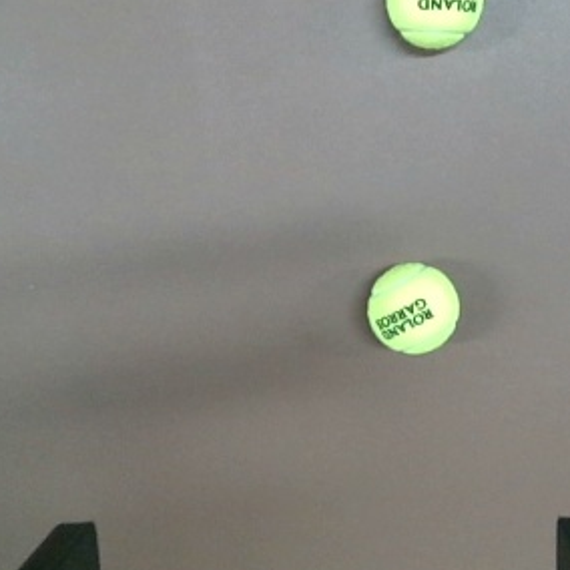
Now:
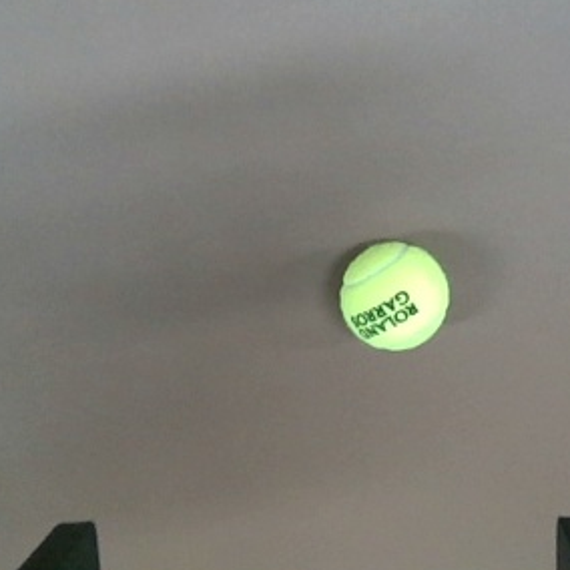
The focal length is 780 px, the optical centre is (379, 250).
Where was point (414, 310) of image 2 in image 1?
[430, 315]
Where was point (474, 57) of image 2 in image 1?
[491, 117]
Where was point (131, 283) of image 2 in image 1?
[192, 287]
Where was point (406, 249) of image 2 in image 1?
[425, 268]
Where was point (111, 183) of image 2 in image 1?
[187, 200]
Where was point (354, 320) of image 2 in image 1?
[378, 322]
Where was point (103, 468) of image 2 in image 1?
[146, 453]
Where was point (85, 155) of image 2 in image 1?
[169, 175]
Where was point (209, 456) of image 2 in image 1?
[241, 449]
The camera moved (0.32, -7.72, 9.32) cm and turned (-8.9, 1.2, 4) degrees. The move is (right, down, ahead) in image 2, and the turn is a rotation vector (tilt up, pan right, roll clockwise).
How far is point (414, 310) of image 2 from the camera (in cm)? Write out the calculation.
In image 1: (430, 315)
Lens distortion: small
With the camera's turn undone = (430, 315) rotated by (8.9, -1.2, -4) degrees = (414, 191)
Parallax in y = 191 - 310 = -119 px
Pixels from centre = 191 - 250 = -59 px
Depth = (focal length * move down - pixels from centre * move ahead) / parallax = (780 * (-7.72) - (-59) * 9.32) / (-119) = (-6021.6 - (-549.88)) / (-119) = -5471.72 / (-119) = 46.0 cm
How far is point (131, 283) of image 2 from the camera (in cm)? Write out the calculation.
In image 1: (192, 287)
Lens distortion: small
With the camera's turn undone = (192, 287) rotated by (8.9, -1.2, -4) degrees = (173, 179)
Parallax in y = 179 - 283 = -104 px
Pixels from centre = 179 - 250 = -71 px
Depth = (focal length * move down - pixels from centre * move ahead) / parallax = (780 * (-7.72) - (-71) * 9.32) / (-104) = (-6021.6 - (-661.72)) / (-104) = -5359.88 / (-104) = 51.5 cm
